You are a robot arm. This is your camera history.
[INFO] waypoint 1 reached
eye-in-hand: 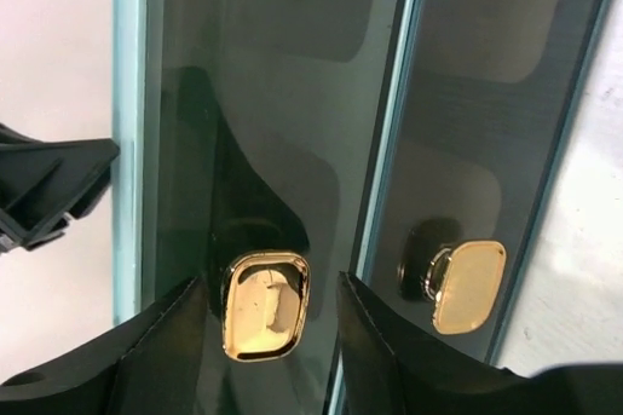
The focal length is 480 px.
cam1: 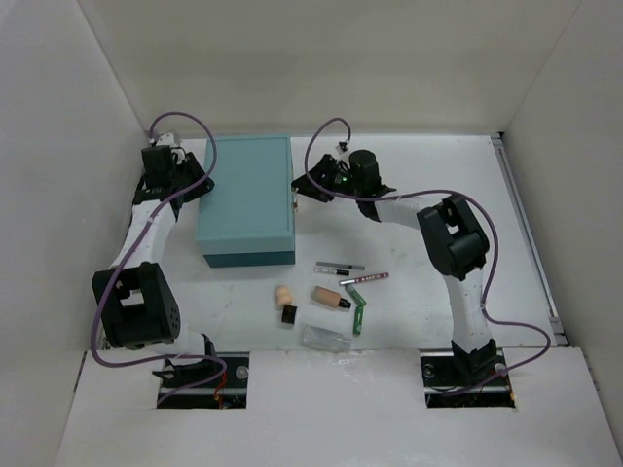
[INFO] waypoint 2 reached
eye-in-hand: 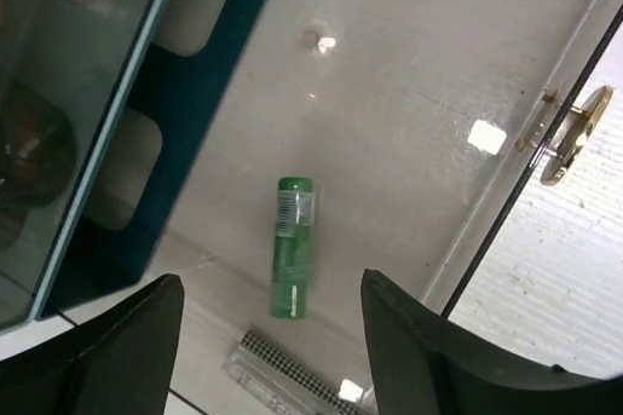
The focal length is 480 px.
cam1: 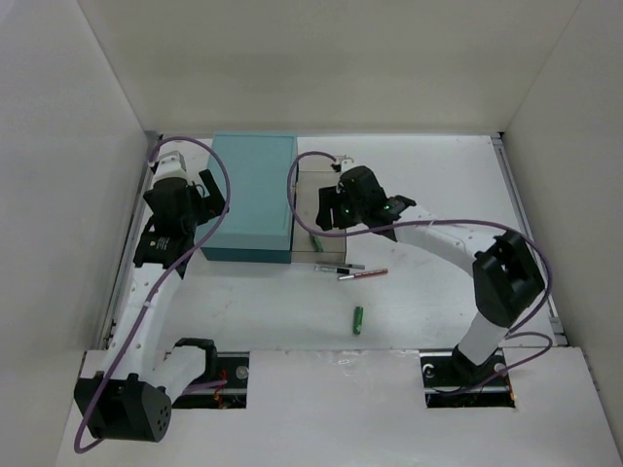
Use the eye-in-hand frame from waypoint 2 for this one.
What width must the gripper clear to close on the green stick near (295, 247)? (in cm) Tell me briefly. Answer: About 2.1 cm, judging by the image.
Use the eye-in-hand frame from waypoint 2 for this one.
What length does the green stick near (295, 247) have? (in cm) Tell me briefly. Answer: It's about 7.3 cm long.
